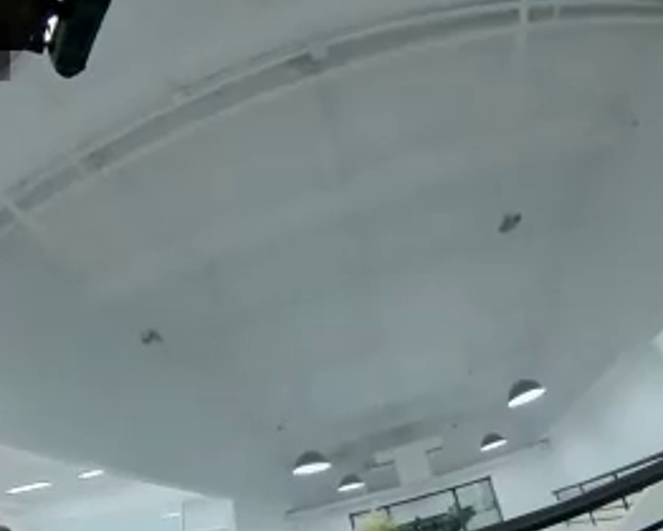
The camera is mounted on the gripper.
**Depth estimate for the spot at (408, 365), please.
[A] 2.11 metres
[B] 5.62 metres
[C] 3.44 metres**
B

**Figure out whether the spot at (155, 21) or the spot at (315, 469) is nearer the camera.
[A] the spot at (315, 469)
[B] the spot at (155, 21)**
B

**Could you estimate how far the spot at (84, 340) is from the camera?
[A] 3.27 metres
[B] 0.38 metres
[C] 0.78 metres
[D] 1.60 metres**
A

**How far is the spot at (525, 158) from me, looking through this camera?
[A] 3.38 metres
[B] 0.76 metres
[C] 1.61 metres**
A

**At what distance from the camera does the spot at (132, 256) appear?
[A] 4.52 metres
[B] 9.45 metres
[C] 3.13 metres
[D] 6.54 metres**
C

